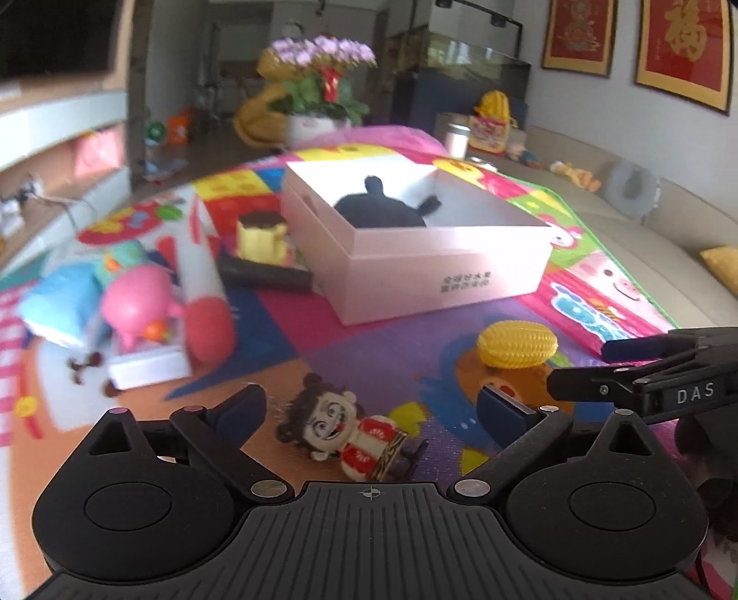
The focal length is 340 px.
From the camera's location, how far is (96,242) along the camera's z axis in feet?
0.907

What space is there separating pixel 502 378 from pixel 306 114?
1222 millimetres

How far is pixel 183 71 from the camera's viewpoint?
131.15 inches

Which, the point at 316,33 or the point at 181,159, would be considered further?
the point at 316,33

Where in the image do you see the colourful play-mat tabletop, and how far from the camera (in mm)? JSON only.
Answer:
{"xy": [369, 332], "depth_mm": 231}

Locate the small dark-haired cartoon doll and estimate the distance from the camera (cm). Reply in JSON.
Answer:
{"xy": [343, 436], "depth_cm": 13.5}

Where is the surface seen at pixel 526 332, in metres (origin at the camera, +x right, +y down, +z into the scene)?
(0.103, 0.018, 0.209)

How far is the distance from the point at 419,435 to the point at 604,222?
1.357 metres

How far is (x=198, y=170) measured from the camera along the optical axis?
232.3cm

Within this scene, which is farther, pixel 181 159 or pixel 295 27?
pixel 295 27

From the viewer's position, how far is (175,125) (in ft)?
10.622

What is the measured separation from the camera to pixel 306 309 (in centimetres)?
24.5

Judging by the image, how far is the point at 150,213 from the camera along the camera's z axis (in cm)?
33.6

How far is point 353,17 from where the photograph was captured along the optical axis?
404.2 centimetres

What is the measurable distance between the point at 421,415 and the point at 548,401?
88 mm

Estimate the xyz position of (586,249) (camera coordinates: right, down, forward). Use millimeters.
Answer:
(361, -92, 491)

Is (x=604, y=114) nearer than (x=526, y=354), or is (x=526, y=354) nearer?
(x=526, y=354)

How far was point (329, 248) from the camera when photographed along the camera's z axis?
235 millimetres

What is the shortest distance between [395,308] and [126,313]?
176 mm
